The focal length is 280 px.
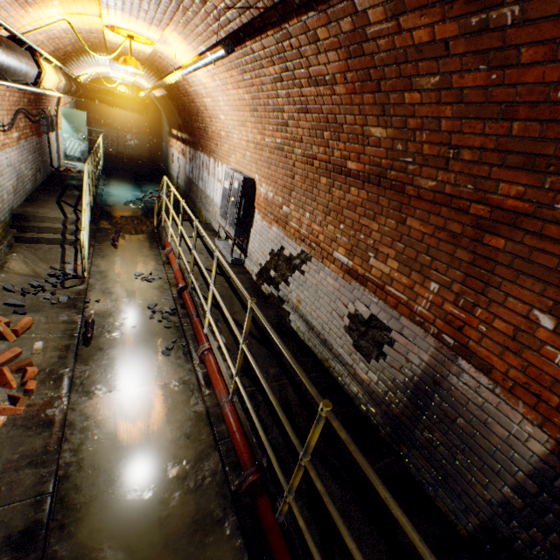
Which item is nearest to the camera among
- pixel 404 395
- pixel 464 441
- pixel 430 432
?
pixel 464 441

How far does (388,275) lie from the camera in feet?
9.73

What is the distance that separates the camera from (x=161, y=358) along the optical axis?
4.75m

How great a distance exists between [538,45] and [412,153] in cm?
103

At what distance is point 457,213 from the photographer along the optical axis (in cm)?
221

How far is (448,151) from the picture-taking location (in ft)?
6.80

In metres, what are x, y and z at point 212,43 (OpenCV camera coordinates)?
(-0.96, -3.33, 3.94)

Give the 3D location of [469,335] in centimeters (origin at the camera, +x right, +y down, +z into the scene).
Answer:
(155, 46, 229)

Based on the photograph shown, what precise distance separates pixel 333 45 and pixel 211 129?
20.6ft

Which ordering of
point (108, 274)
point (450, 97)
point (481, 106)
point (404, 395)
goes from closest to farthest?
point (481, 106)
point (450, 97)
point (404, 395)
point (108, 274)

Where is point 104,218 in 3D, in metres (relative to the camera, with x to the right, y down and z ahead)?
(-6.26, -2.20, 9.99)

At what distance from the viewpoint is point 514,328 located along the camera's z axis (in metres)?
2.01

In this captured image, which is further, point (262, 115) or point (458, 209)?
point (262, 115)

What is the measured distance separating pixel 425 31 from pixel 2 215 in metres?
7.68

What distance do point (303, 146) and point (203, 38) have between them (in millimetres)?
2144

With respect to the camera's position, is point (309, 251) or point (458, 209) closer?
point (458, 209)

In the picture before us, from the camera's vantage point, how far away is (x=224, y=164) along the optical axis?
24.4ft

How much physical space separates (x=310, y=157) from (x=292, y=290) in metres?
2.04

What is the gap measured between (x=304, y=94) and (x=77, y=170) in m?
12.0

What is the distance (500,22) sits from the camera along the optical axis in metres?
1.39

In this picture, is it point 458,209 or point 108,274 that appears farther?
point 108,274

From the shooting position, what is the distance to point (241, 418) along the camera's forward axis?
9.96ft

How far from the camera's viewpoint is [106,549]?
2.56m
